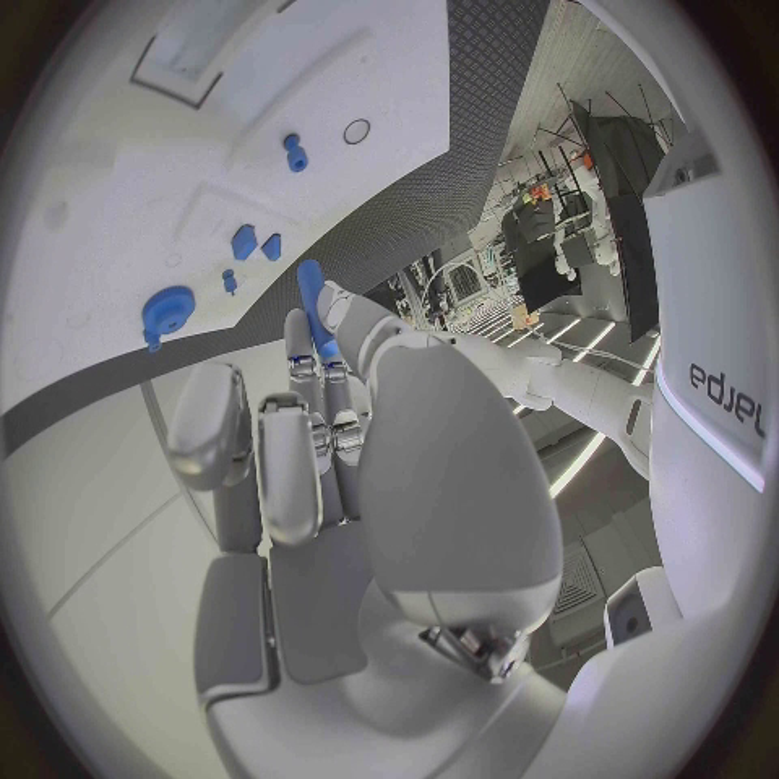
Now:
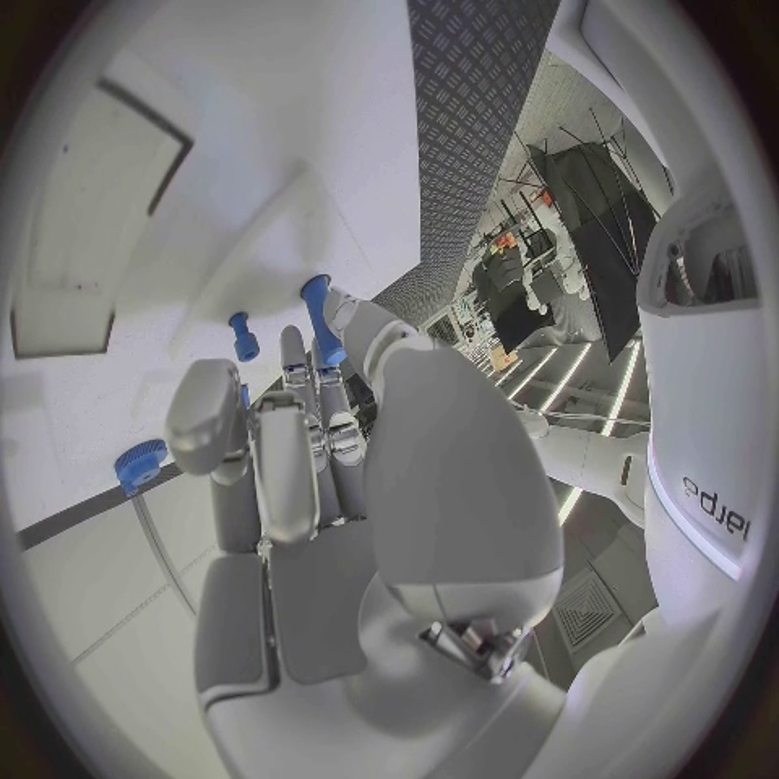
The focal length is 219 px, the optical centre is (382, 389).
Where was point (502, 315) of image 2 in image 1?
[528, 273]
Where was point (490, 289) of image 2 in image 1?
[519, 241]
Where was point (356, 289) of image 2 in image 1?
[390, 155]
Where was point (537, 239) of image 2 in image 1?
[573, 199]
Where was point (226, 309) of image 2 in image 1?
[282, 128]
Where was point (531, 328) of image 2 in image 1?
[556, 292]
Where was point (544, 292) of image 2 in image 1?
[574, 256]
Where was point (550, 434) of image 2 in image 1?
[563, 365]
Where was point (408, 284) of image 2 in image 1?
[436, 176]
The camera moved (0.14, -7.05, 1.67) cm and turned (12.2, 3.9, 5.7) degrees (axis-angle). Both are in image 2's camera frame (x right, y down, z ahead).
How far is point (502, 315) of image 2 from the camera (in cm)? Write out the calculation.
Same point in image 1: (528, 273)
Lens distortion: too large to triangulate
Depth by eye ~ 287.0 cm
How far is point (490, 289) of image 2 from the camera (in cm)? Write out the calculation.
Same point in image 1: (519, 241)
Lens distortion: too large to triangulate
Depth by eye ~ 177.6 cm
